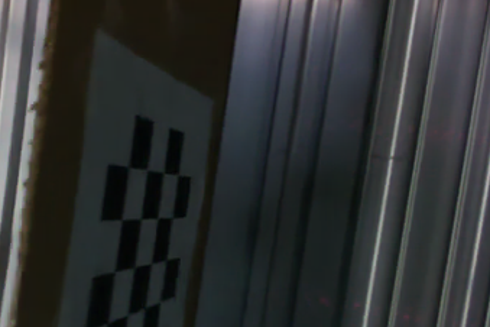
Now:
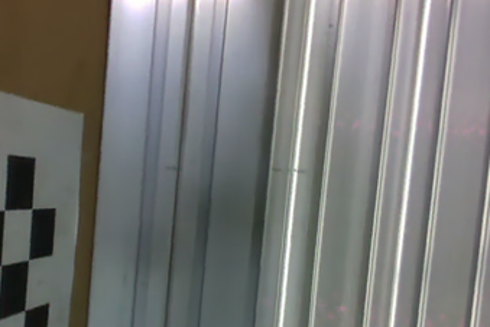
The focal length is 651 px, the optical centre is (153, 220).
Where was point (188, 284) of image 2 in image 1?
[290, 252]
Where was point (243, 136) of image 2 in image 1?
[346, 126]
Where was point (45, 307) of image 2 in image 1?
[177, 261]
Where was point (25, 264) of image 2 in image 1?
[170, 220]
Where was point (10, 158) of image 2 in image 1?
[170, 130]
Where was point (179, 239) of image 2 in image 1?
[285, 213]
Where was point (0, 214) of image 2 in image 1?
[161, 176]
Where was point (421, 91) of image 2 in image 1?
out of view
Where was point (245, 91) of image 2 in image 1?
[350, 87]
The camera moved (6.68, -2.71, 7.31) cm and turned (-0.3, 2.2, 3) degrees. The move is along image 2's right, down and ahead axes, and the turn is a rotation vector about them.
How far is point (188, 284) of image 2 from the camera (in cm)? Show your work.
Match in image 1: (290, 252)
Lens distortion: small
Without the rotation = (290, 252) rotated by (0.3, -2.2, -3) degrees = (265, 242)
Parallax in x = 265 - 188 = 77 px
Pixels from centre = 265 - 153 = 112 px
Depth = (focal length * move right - pixels from centre * move ahead) / parallax = (651 * 6.68 - 112 * 7.31) / 77 = (4348.68 - 818.72) / 77 = 3529.96 / 77 = 45.8 cm
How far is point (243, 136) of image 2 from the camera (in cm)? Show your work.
Match in image 1: (346, 126)
Lens distortion: small
Without the rotation = (346, 126) rotated by (0.3, -2.2, -3) degrees = (314, 114)
Parallax in x = 314 - 243 = 71 px
Pixels from centre = 314 - 153 = 161 px
Depth = (focal length * move right - pixels from centre * move ahead) / parallax = (651 * 6.68 - 161 * 7.31) / 71 = (4348.68 - 1176.91) / 71 = 3171.77 / 71 = 44.7 cm
